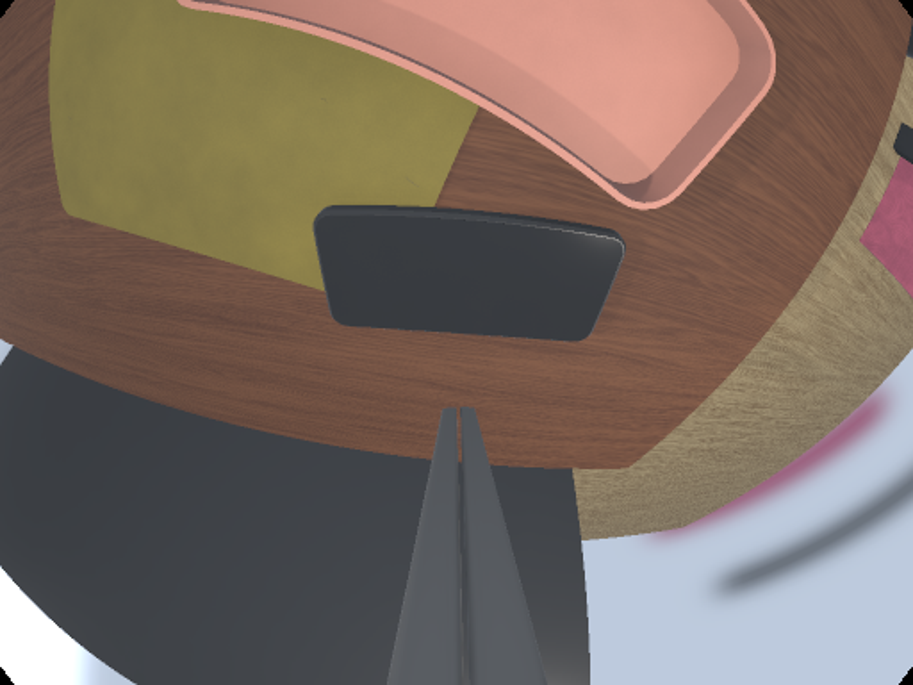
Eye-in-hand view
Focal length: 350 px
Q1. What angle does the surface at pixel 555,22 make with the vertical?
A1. 90°.

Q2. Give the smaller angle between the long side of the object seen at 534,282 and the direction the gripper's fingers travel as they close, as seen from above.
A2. 5°.

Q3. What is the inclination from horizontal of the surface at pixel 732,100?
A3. 90°.

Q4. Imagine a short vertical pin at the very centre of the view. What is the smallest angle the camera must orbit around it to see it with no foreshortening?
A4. 44°.

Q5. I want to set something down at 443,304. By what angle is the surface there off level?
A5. 0°.

